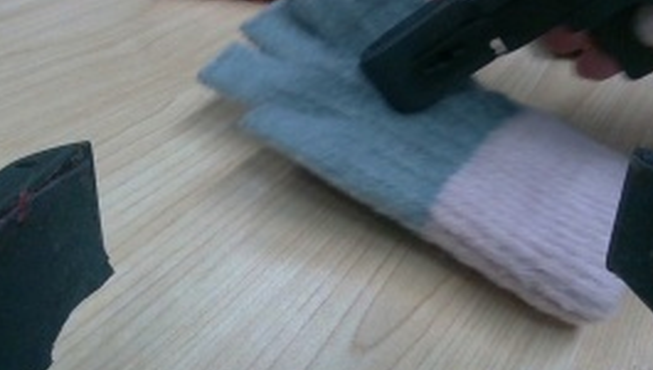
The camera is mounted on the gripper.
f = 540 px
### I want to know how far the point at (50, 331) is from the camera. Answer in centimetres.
7.8 cm from the camera.

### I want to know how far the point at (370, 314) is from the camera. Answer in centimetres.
15.2 cm from the camera.

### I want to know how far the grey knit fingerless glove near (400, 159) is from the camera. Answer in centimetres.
17.0 cm from the camera.

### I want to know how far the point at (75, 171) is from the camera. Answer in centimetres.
8.3 cm from the camera.

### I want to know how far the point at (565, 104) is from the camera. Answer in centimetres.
23.8 cm from the camera.

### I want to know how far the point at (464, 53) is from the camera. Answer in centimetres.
16.5 cm from the camera.

